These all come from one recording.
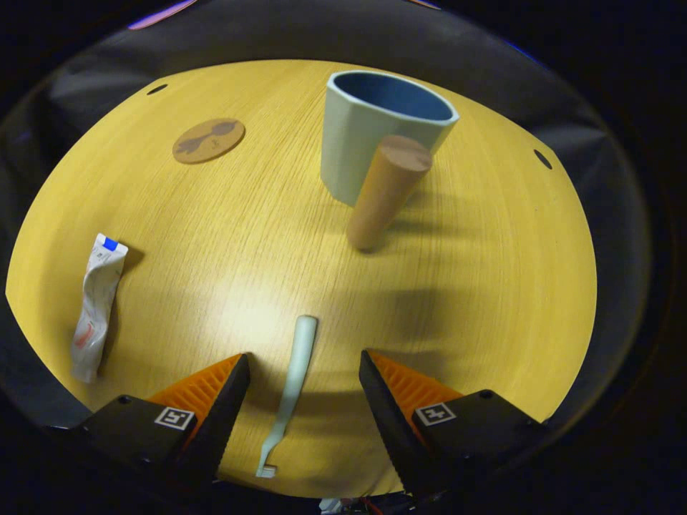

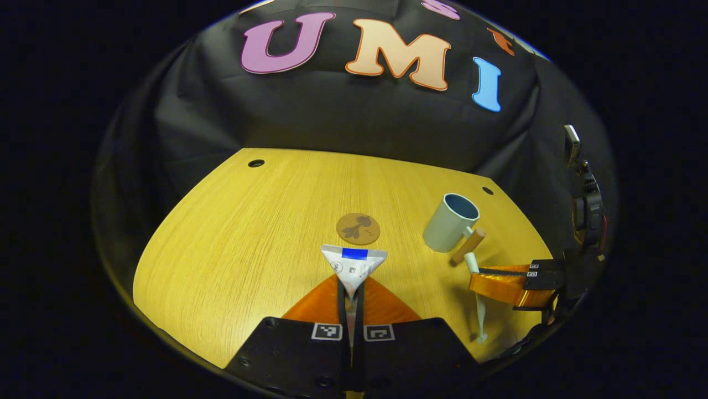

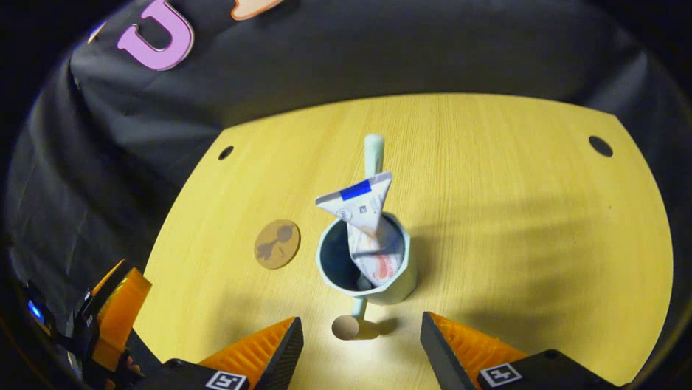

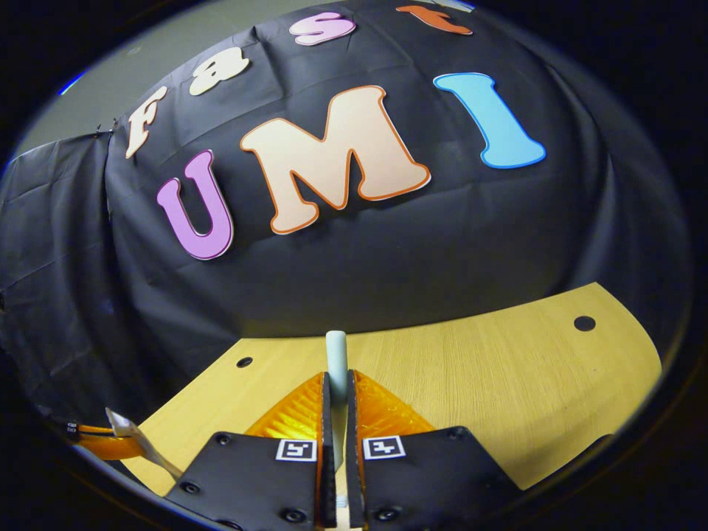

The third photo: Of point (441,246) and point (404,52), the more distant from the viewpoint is point (404,52).
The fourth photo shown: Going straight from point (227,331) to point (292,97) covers 78 centimetres.
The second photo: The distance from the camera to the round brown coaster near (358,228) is 33 centimetres.
